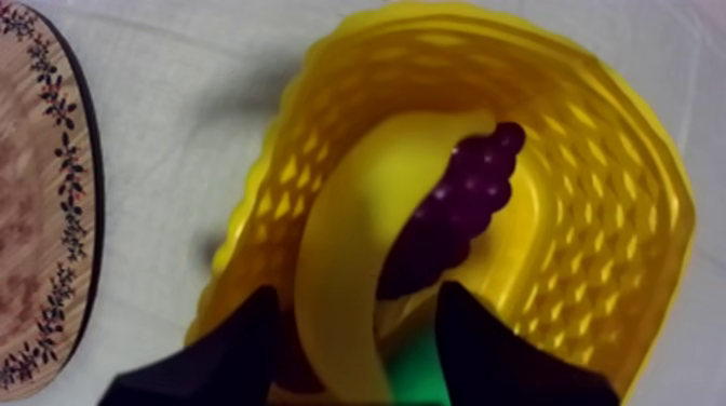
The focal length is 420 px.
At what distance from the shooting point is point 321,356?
172 millimetres

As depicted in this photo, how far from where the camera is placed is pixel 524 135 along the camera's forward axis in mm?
203

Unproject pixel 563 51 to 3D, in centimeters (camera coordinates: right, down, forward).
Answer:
(6.9, -5.7, 13.6)

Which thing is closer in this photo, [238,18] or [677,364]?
[238,18]

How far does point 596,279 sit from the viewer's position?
0.626 ft

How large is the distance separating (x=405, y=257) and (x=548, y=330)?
0.303 feet

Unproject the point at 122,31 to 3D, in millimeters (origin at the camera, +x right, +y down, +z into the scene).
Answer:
(-155, -106, 207)

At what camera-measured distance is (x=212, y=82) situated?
0.22 meters

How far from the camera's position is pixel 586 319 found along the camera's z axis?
0.19 metres

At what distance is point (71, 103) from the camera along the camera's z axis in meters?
0.20

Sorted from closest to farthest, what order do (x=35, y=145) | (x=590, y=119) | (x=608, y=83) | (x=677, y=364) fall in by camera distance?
(x=608, y=83)
(x=590, y=119)
(x=35, y=145)
(x=677, y=364)

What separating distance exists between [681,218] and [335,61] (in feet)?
0.51

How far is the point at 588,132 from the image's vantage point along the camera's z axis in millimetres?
175

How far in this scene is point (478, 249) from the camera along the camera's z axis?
233 mm

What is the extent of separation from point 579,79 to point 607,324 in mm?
116

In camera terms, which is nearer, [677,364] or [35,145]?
[35,145]

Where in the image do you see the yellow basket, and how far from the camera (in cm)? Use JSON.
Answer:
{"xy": [605, 140], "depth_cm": 17.0}

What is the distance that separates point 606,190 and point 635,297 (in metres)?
0.06
